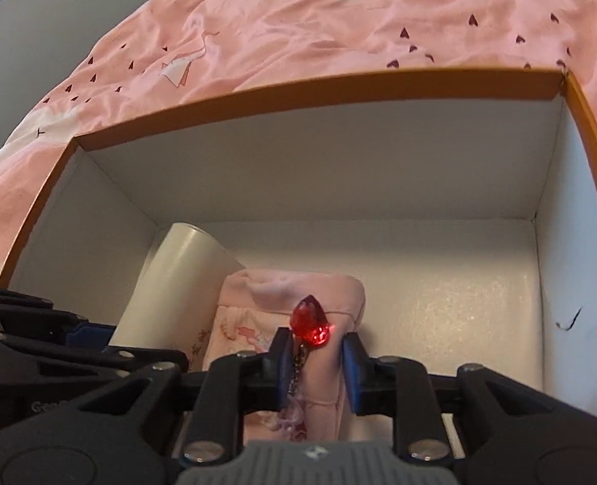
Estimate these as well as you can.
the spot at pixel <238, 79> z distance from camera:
14.2 inches
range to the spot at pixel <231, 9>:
19.4 inches
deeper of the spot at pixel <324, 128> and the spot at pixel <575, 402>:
the spot at pixel <324, 128>
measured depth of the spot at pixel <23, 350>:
4.7 inches
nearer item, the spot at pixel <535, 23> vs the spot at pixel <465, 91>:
the spot at pixel <465, 91>
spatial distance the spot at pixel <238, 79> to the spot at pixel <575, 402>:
14.9 inches
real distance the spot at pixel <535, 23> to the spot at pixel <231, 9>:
16.4 inches
